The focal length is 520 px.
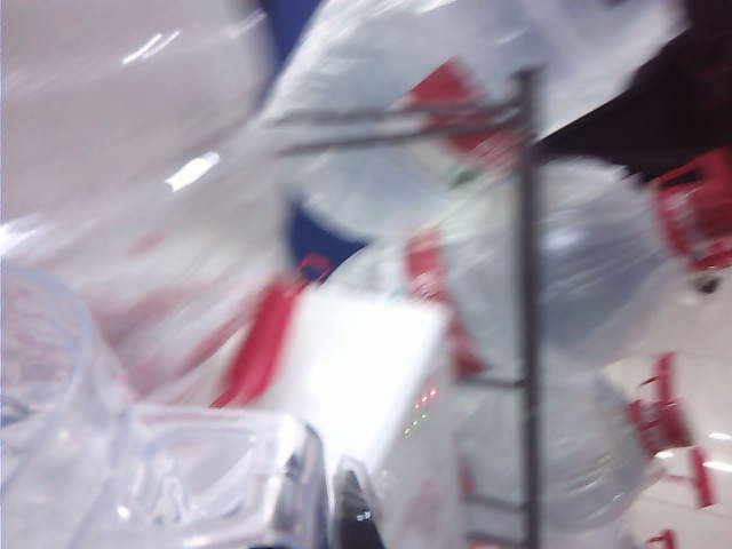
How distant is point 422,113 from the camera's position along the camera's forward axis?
47.8cm

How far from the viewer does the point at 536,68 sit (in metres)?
0.401

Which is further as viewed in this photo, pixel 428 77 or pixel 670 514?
pixel 670 514

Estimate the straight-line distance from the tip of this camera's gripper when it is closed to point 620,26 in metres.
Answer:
0.388

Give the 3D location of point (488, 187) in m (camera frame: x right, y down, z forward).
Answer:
(0.115, -0.090, 0.526)

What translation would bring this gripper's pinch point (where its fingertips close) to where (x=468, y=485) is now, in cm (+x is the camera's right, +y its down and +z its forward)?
(14.1, 26.1, 64.6)

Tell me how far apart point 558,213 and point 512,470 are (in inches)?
14.35

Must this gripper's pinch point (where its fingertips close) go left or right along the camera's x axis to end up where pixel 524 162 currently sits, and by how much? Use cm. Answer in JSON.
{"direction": "right", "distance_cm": 13.2}

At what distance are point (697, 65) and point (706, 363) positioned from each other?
1625 millimetres

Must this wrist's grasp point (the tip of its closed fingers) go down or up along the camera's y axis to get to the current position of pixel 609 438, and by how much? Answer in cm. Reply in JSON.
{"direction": "down", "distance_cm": 17.4}

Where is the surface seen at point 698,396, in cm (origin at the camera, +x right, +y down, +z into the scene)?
(92.0, 34.4, 148.9)

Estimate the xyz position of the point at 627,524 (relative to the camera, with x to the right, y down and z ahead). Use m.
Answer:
(0.422, 0.418, 0.875)

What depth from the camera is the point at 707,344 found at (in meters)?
1.671

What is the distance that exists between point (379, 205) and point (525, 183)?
0.595 ft

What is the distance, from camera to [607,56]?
1.241 feet

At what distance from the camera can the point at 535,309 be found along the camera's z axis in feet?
1.617

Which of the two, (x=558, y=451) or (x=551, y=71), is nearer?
(x=551, y=71)

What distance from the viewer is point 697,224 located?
51.4 centimetres

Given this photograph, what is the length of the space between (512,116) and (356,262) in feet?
1.044

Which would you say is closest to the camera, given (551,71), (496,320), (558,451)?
(551,71)

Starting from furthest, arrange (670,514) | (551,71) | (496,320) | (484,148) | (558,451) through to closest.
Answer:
1. (670,514)
2. (558,451)
3. (496,320)
4. (484,148)
5. (551,71)

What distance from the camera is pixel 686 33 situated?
26.2 centimetres

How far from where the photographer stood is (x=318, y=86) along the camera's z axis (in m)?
0.520

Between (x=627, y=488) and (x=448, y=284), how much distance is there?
374mm

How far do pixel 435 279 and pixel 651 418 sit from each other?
0.349 metres

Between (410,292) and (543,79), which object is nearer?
(543,79)

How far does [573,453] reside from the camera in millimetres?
674
